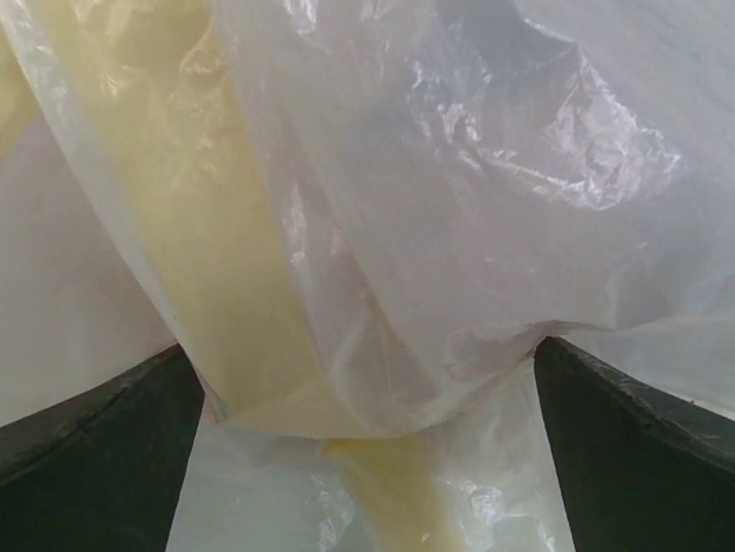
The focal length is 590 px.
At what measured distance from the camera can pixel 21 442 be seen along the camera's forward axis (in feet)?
0.27

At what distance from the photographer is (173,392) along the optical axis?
133mm

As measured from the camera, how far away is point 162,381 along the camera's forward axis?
126 millimetres

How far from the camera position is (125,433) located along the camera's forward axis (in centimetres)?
10.7

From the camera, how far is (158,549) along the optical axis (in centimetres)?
12.5

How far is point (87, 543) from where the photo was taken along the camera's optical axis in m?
0.09

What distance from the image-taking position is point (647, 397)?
0.10 meters

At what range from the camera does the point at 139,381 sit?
0.12 meters

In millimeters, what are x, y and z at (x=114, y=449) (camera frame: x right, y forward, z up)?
(-45, 103, -31)

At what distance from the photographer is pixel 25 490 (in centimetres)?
7.7
